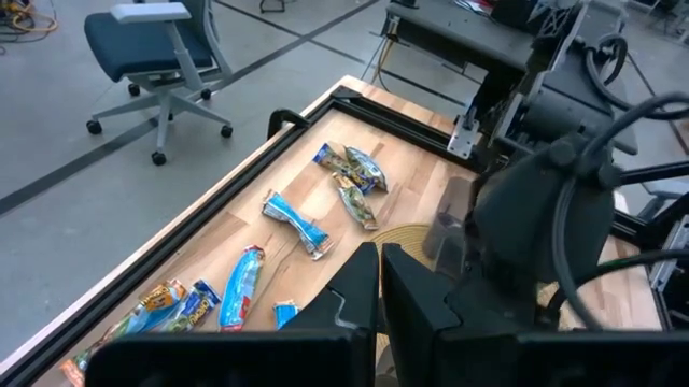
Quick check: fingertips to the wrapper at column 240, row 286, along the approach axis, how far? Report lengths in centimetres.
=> 27.4 cm
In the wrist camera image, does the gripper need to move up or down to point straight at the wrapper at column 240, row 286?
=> down
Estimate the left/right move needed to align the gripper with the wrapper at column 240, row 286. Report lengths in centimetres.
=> left by 14.5 cm
